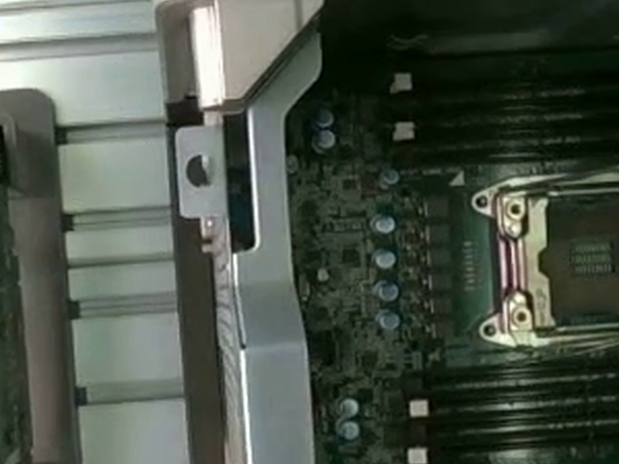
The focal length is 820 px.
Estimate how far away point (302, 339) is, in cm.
20.5
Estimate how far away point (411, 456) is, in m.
0.339
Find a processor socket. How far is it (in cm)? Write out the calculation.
Position in the image: (593, 246)
Opposite edges: (584, 176), (595, 344)
Apparent size = √((595 - 584)² + (344 - 176)²) = 168 px
True size ≈ 7.4 cm
Distance = focal length × true size / apparent size = 820 × 7.4 / 168 = 36.1 cm
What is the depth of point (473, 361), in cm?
35.6
